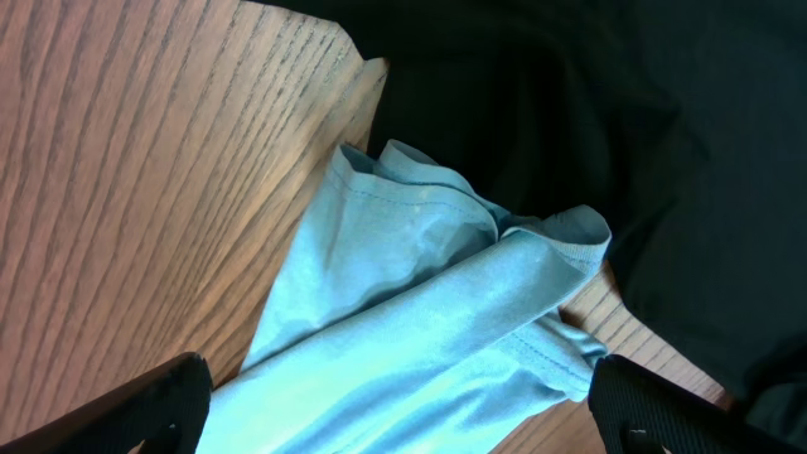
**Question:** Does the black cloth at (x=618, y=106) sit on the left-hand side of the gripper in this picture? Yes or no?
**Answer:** no

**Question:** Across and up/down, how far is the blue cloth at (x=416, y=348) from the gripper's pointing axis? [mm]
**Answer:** right by 8 mm; down by 74 mm

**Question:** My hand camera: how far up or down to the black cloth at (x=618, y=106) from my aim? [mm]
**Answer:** up by 48 mm

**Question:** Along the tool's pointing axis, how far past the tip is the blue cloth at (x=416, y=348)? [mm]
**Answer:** ~93 mm

